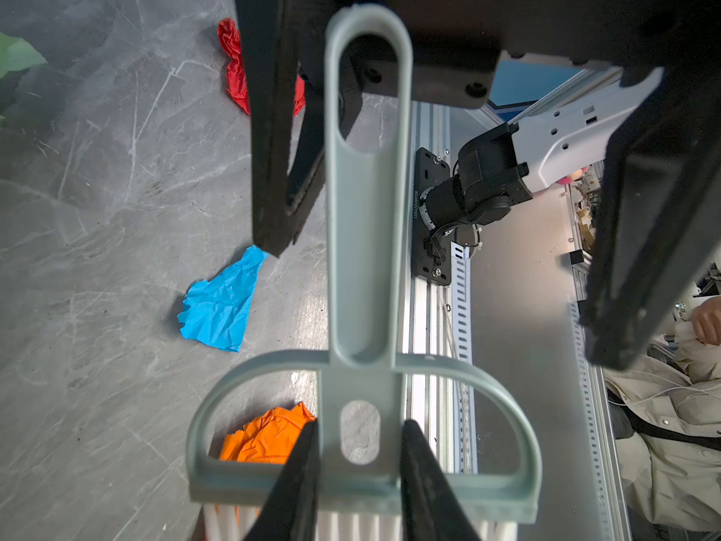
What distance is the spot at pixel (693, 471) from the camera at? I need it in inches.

27.2

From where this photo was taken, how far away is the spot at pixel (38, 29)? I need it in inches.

9.3

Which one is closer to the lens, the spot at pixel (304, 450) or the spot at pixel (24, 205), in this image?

spot at pixel (304, 450)

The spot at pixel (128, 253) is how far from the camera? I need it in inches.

9.4

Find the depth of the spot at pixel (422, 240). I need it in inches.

16.5

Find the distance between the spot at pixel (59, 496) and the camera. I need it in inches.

7.5

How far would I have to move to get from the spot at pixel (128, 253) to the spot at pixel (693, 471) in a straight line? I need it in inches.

44.2

